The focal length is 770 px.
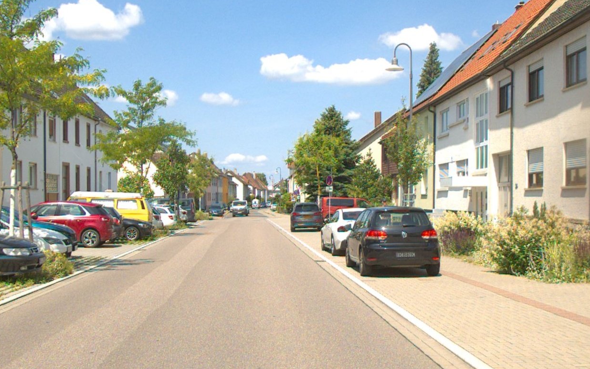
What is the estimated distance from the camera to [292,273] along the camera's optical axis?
17.8 m

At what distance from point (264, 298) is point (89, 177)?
151 feet

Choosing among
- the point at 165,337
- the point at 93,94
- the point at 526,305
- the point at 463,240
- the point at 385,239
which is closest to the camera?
the point at 165,337

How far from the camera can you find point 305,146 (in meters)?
48.9

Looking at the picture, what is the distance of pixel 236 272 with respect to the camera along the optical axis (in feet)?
57.6

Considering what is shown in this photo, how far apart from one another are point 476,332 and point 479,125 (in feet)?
86.0

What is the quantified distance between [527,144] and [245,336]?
21.3m

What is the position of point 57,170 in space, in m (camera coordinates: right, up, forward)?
(-14.68, 0.83, 47.31)

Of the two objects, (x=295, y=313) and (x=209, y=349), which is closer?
(x=209, y=349)

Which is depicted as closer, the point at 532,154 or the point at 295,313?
the point at 295,313

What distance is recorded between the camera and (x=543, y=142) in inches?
1042

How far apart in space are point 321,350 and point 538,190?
20.5 meters

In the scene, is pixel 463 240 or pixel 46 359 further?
pixel 463 240

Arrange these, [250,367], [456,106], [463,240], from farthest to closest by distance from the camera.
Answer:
[456,106] → [463,240] → [250,367]

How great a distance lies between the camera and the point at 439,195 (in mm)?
42260

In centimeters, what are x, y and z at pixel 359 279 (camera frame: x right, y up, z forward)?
(135, -189, 1614)

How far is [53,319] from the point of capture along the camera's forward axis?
10511 mm

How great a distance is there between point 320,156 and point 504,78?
61.7 feet

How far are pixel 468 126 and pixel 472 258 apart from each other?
634 inches

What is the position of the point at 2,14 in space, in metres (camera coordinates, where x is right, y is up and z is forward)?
(-6.55, 3.63, 17.15)

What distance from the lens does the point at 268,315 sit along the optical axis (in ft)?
35.5

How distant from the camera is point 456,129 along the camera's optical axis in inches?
1512

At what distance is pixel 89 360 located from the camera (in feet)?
25.0
